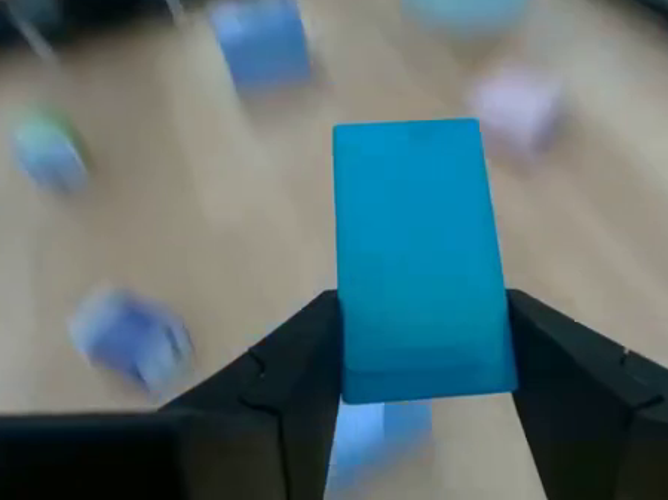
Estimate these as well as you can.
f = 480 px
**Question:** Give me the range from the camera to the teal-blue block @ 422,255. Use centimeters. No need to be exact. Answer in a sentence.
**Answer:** Along the camera's viewing axis, the teal-blue block @ 422,255 is 10 cm out.

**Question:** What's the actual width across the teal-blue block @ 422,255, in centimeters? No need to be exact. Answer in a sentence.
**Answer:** A gripper closing on the teal-blue block @ 422,255 needs an opening of about 3 cm.

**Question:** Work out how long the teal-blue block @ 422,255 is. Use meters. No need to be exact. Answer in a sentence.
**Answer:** Taking its longest dimension, the teal-blue block @ 422,255 measures about 0.06 m.

